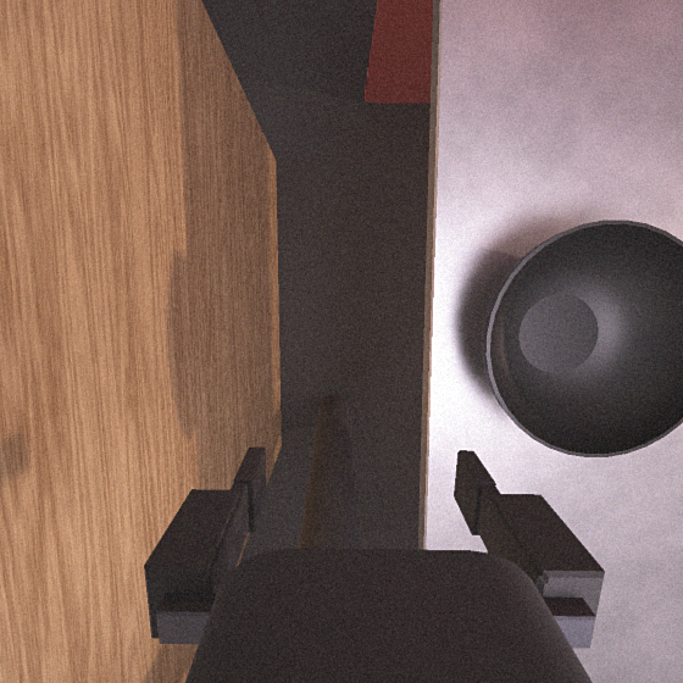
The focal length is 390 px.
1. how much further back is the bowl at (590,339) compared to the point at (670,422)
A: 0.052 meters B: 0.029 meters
A
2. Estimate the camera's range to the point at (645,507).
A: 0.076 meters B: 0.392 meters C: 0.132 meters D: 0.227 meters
B
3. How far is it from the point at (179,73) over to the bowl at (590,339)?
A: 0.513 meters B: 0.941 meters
A
